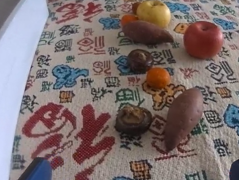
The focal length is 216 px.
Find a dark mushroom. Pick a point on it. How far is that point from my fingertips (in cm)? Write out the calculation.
Where the fingertips would meet: at (138, 154), depth ≈ 13.1 cm
Dark mushroom: at (133, 120), depth ≈ 23.9 cm
Forward = object depth - fingertip depth = 23.9 - 13.1 = 10.8 cm
Right of the fingertips ≈ -0.6 cm
Down from the fingertips ≈ -1.0 cm
Straight-line distance = sqrt(forward^2 + right^2 + down^2) = sqrt(10.8^2 + (-0.6)^2 + (-1.0)^2) = 10.9 cm
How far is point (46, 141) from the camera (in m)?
0.24
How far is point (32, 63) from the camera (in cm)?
34.8
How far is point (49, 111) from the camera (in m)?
0.28
